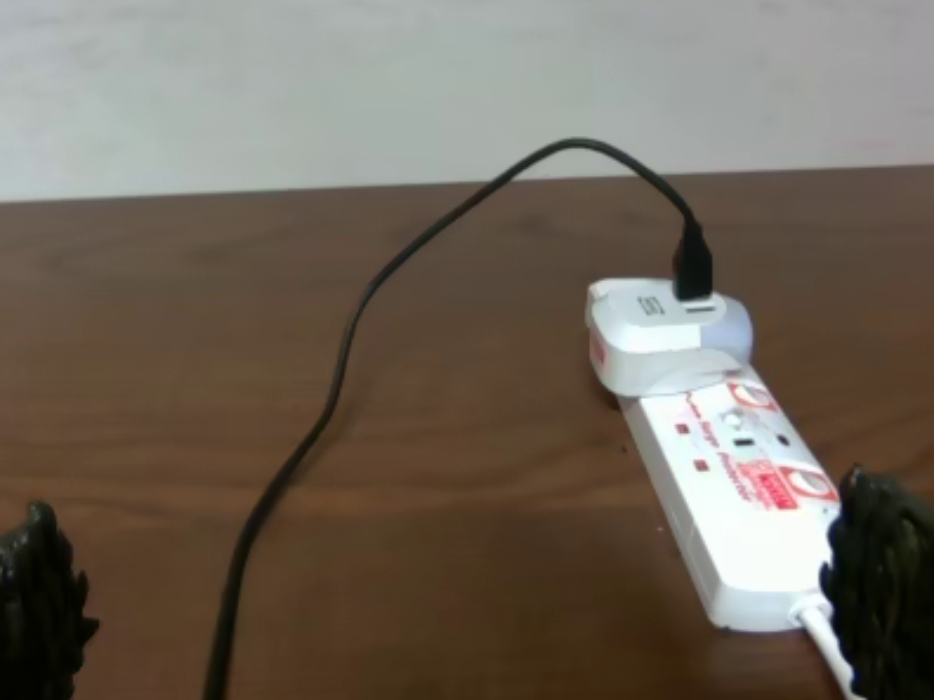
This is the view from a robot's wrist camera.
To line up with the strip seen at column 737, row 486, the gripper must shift right.
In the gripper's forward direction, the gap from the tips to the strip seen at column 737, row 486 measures 16.7 cm.
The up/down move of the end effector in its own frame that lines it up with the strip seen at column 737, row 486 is 11.9 cm down.
